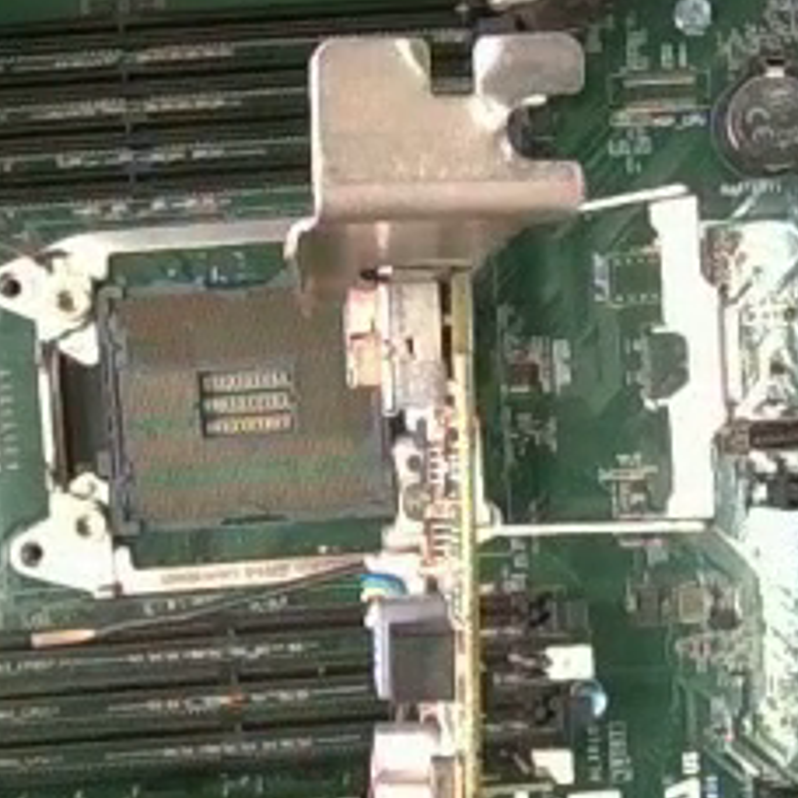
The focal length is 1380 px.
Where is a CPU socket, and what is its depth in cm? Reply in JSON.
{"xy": [211, 400], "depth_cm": 28.7}
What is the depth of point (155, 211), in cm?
28.6
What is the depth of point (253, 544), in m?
0.290
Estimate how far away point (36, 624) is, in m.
0.290
